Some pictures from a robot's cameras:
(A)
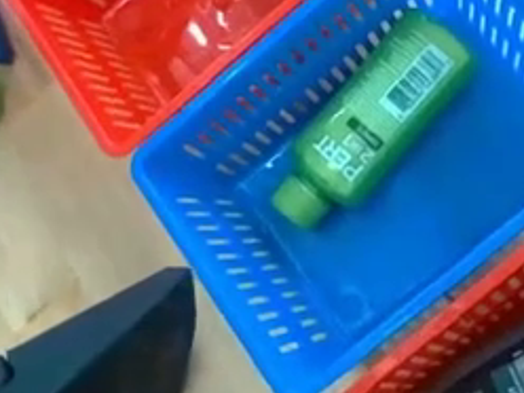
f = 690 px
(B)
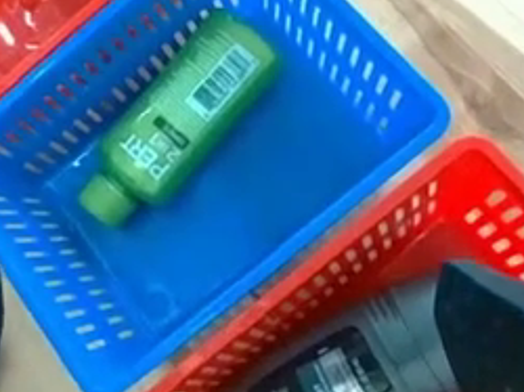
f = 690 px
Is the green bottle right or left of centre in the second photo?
left
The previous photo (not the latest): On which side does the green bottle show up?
right
